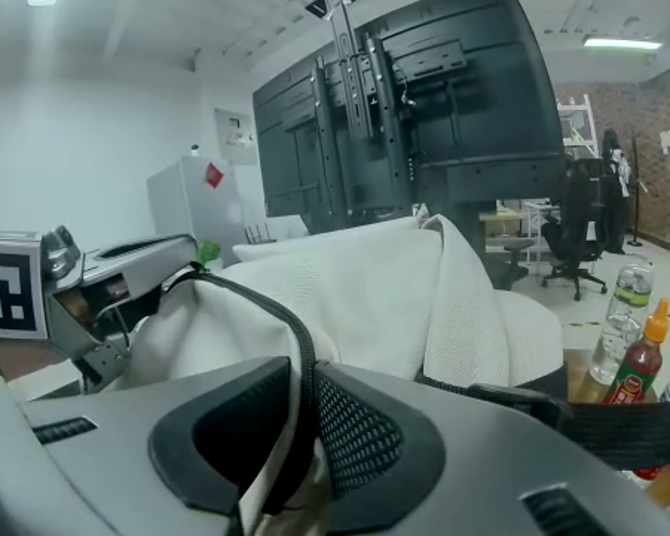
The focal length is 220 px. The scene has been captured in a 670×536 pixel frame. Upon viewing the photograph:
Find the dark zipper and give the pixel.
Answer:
[269,305]

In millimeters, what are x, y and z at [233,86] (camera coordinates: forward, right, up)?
(1835, -1068, 1989)

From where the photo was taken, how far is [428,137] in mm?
587

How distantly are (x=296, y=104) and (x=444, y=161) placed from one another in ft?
1.906

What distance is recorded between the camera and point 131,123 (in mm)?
1213

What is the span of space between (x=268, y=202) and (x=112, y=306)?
103.2 cm

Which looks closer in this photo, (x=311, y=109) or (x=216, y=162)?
(x=311, y=109)

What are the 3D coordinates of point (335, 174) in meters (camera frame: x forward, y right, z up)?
(0.684, 0.004, 0.301)

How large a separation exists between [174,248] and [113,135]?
85.83 inches

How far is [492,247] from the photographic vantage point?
109.65 inches

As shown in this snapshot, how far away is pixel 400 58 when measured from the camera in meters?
0.481

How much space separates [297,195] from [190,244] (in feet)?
2.687

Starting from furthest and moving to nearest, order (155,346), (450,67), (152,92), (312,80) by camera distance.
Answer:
(152,92) > (312,80) > (450,67) > (155,346)

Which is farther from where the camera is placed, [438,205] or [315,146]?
[315,146]

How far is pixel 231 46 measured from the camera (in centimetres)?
157.7

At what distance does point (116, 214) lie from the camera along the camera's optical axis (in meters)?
1.268

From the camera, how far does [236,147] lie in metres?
1.986

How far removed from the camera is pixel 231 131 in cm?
189.9
